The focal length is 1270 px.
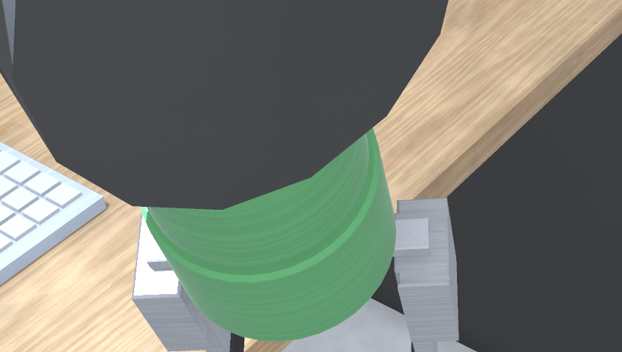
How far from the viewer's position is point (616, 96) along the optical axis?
127.5 cm

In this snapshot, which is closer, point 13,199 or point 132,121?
point 132,121

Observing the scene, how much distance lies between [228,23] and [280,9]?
0.012 metres

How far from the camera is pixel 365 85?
11.23 inches

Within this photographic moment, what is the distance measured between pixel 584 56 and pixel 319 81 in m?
0.708

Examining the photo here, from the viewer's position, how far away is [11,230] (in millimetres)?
761

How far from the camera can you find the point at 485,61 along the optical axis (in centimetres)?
92.2

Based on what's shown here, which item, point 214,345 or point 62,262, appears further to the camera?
point 62,262

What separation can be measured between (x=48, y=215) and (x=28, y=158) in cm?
6.5

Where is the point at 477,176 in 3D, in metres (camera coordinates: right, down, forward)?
(0.191, 0.000, 1.459)

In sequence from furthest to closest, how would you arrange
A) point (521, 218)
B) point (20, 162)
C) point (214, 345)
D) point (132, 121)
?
point (521, 218) > point (20, 162) > point (214, 345) > point (132, 121)

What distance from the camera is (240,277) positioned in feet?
1.260

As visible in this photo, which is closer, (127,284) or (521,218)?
(127,284)

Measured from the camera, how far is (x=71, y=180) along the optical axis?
802 millimetres

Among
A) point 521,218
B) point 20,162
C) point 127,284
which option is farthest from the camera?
point 521,218

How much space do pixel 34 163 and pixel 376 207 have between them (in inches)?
18.29

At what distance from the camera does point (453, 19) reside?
969 mm

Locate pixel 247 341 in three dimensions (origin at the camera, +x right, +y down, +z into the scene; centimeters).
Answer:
(-3.5, 9.2, 70.7)

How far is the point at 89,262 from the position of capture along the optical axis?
762 millimetres

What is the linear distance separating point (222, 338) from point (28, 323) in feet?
0.834

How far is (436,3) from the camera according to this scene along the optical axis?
0.282 meters

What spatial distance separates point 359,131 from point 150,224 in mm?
126

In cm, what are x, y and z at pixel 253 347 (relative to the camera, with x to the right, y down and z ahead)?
(-3.2, 9.6, 70.9)
